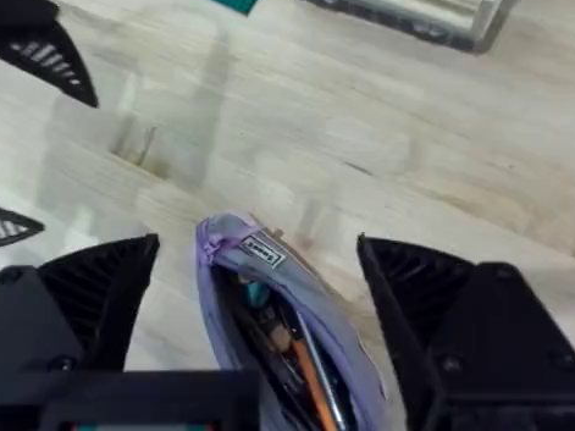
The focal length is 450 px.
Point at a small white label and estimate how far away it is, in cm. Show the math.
Location: (254, 247)
Edges: (244, 240), (279, 262)
Span in the image = √((279 - 244)² + (262 - 240)²) = 41 px
Physical span ≈ 3.5 cm
Depth = focal length × physical span / span in the image = 450 × 3.5 / 41 = 38.4 cm
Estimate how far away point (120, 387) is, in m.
0.098
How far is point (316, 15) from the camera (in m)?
0.455
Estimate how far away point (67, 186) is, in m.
0.495
